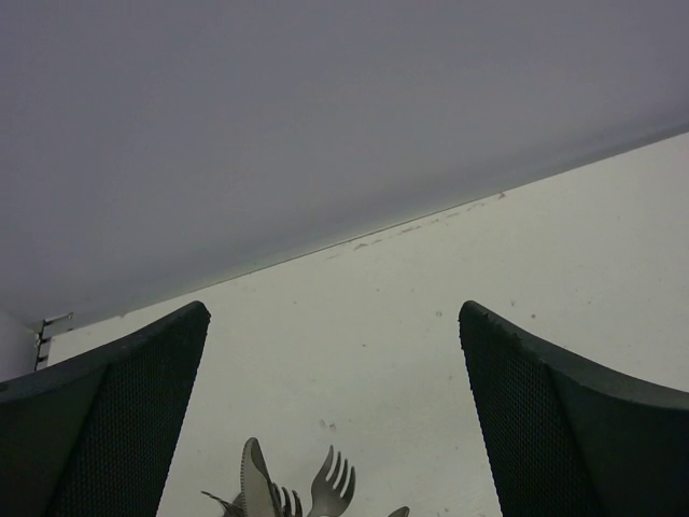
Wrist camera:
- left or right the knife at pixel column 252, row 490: left
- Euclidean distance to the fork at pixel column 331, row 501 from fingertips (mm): 164
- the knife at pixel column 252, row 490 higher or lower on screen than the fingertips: lower
